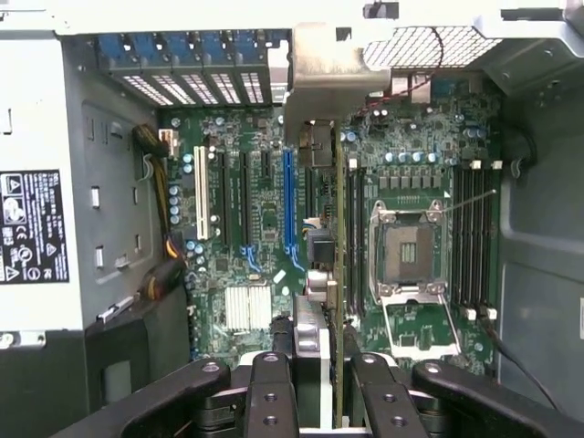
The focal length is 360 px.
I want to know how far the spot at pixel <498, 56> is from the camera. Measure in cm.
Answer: 26.6 cm
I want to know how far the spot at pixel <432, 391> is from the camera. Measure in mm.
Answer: 97 mm
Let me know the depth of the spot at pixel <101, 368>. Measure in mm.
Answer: 216 mm
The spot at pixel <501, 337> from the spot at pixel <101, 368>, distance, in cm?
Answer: 35.7 cm
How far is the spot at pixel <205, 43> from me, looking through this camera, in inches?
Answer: 8.6 in
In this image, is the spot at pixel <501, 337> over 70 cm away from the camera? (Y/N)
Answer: N
